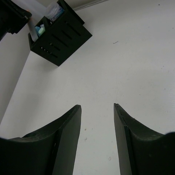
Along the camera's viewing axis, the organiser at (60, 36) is forty-nine centimetres out.
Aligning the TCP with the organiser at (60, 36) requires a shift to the left.
